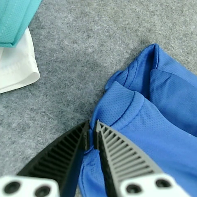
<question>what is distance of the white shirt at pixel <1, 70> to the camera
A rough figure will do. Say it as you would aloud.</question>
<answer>six inches</answer>
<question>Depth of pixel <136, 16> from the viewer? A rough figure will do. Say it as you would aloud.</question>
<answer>seven inches</answer>
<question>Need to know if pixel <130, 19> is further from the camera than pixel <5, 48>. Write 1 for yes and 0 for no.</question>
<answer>1</answer>
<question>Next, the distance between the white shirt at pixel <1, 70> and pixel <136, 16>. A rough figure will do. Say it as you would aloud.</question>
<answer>five inches</answer>
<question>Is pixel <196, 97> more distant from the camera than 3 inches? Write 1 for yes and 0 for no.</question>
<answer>1</answer>
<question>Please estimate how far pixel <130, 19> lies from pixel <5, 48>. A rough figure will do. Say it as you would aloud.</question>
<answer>five inches</answer>
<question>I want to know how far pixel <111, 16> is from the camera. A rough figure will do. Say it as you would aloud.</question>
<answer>seven inches</answer>
